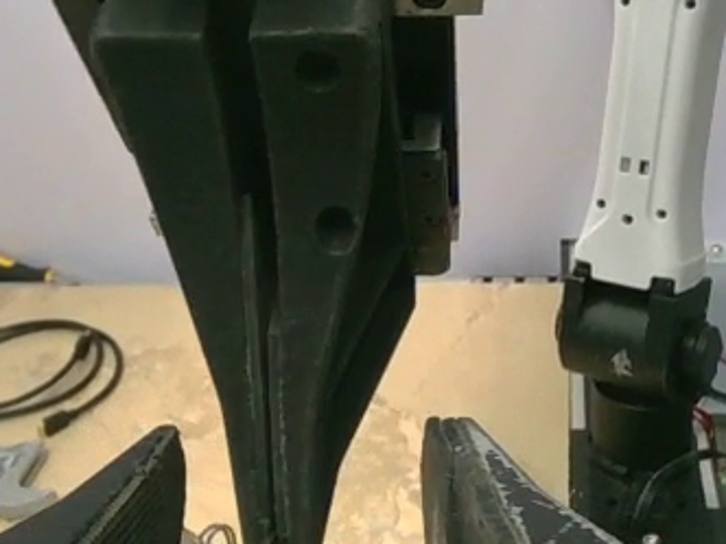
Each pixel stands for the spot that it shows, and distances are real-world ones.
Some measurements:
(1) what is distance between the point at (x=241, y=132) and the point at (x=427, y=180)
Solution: 5.0 centimeters.
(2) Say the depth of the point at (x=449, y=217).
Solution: 22.1 centimeters.
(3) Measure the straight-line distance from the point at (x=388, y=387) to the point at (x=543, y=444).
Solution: 13.4 centimeters.
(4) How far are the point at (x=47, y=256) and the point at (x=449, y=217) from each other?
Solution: 85.0 centimeters.
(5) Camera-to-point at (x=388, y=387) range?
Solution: 72.5 centimeters.
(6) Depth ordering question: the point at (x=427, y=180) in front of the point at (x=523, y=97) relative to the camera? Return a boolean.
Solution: True
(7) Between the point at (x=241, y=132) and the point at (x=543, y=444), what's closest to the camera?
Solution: The point at (x=241, y=132).
